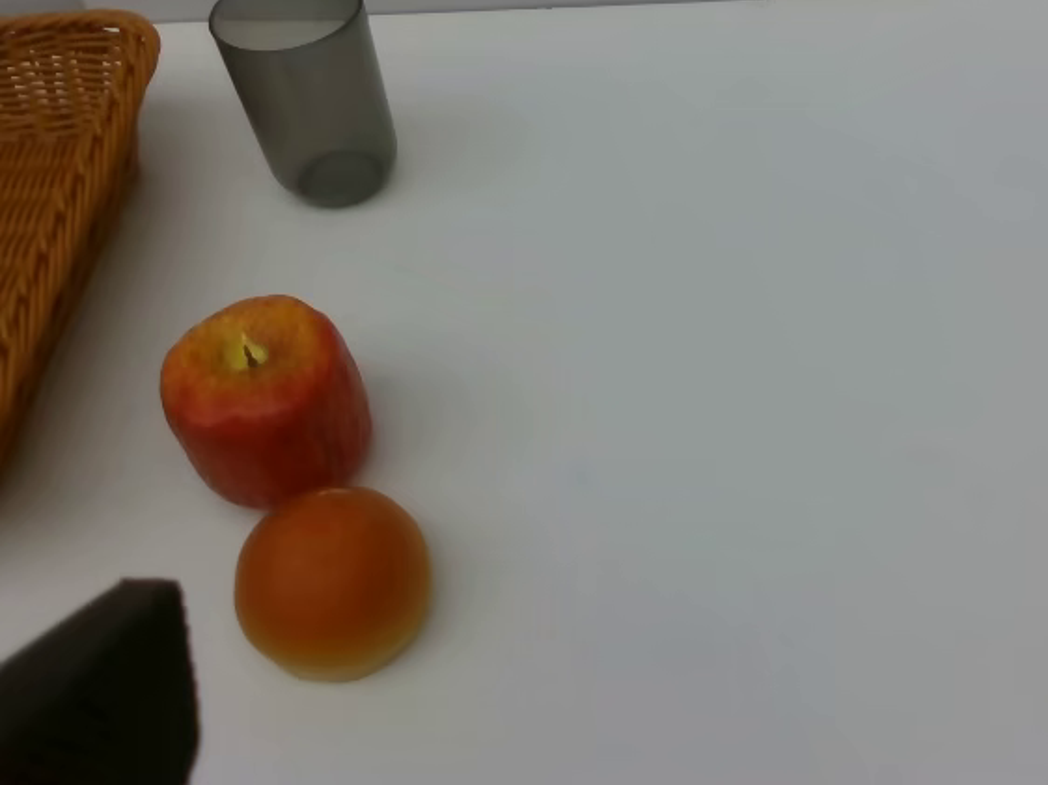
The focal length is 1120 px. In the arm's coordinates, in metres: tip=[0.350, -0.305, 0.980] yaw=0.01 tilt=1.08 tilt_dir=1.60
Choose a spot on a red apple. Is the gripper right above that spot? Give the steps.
Red apple: at (267, 399)
Where the gripper would land: below the image
Gap right in the image ≈ -0.128 m
Gap up in the image ≈ 0.186 m
Image right, in the arm's axes = (cos(yaw), sin(yaw)) = (cos(0.01), sin(0.01)) = (1.000, 0.010)
Image up, in the arm's axes = (-sin(yaw), cos(yaw)) = (-0.010, 1.000)
Move = gap right × image right + gap up × image up = -0.128 × (1.000, 0.010) + 0.186 × (-0.010, 1.000) = (-0.130, 0.185) m
Goal = tip + move = (0.350, -0.305) + (-0.130, 0.185) = (0.220, -0.120) m
Distance to move = √((-0.130)² + 0.185²) = 0.226 m
Lined up (within 0.02 m)? 0.226 ≥ 0.02, so no
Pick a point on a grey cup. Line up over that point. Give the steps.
Grey cup: at (303, 82)
Where the gripper would land: below the image
Gap right in the image ≈ -0.139 m
Gap up in the image ≈ 0.350 m
Image right, in the arm's axes = (cos(yaw), sin(yaw)) = (cos(0.01), sin(0.01)) = (1.000, 0.010)
Image up, in the arm's axes = (-sin(yaw), cos(yaw)) = (-0.010, 1.000)
Move = gap right × image right + gap up × image up = -0.139 × (1.000, 0.010) + 0.350 × (-0.010, 1.000) = (-0.143, 0.349) m
Goal = tip + move = (0.350, -0.305) + (-0.143, 0.349) = (0.207, 0.044) m
Distance to move = √((-0.143)² + 0.349²) = 0.377 m
Lined up before moving (within 0.02 m)? 0.377 ≥ 0.02, so no
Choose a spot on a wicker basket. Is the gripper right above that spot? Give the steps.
Wicker basket: at (56, 207)
Where the gripper would land: below the image
Gap right in the image ≈ -0.234 m
Gap up in the image ≈ 0.290 m
Image right, in the arm's axes = (cos(yaw), sin(yaw)) = (cos(0.01), sin(0.01)) = (1.000, 0.010)
Image up, in the arm's axes = (-sin(yaw), cos(yaw)) = (-0.010, 1.000)
Move = gap right × image right + gap up × image up = -0.234 × (1.000, 0.010) + 0.290 × (-0.010, 1.000) = (-0.237, 0.288) m
Goal = tip + move = (0.350, -0.305) + (-0.237, 0.288) = (0.113, -0.017) m
Distance to move = √((-0.237)² + 0.288²) = 0.373 m
Lined up (within 0.02 m)? 0.373 ≥ 0.02, so no
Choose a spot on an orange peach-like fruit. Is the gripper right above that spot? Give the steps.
Orange peach-like fruit: at (332, 582)
Where the gripper would land: below the image
Gap right in the image ≈ -0.100 m
Gap up in the image ≈ 0.123 m
Image right, in the arm's axes = (cos(yaw), sin(yaw)) = (cos(0.01), sin(0.01)) = (1.000, 0.010)
Image up, in the arm's axes = (-sin(yaw), cos(yaw)) = (-0.010, 1.000)
Move = gap right × image right + gap up × image up = -0.100 × (1.000, 0.010) + 0.123 × (-0.010, 1.000) = (-0.101, 0.122) m
Goal = tip + move = (0.350, -0.305) + (-0.101, 0.122) = (0.249, -0.183) m
Distance to move = √((-0.101)² + 0.122²) = 0.158 m
Lined up (within 0.02 m)? 0.158 ≥ 0.02, so no
